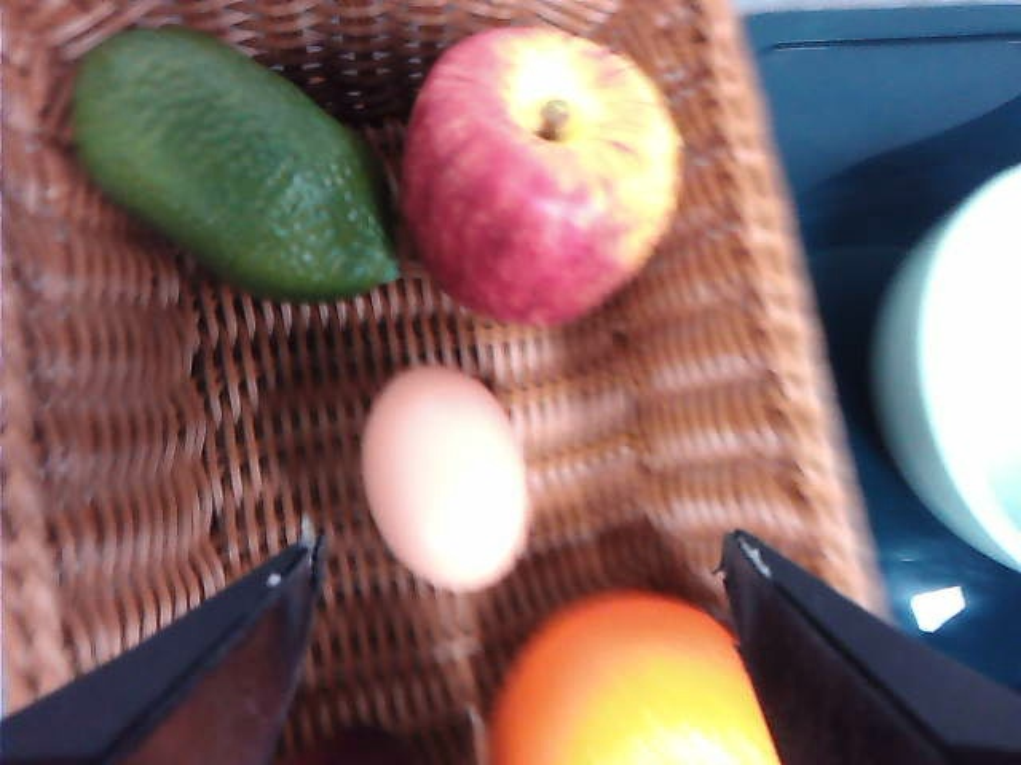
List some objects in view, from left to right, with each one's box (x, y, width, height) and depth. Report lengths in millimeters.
- brown wicker basket: [0, 0, 879, 762], 194 mm
- green cucumber: [73, 27, 326, 273], 164 mm
- brown egg: [362, 367, 166, 223], 180 mm
- red apple: [402, 27, 279, 297], 162 mm
- orange fruit: [491, 591, 288, 174], 170 mm
- white bowl: [873, 166, 148, 405], 203 mm

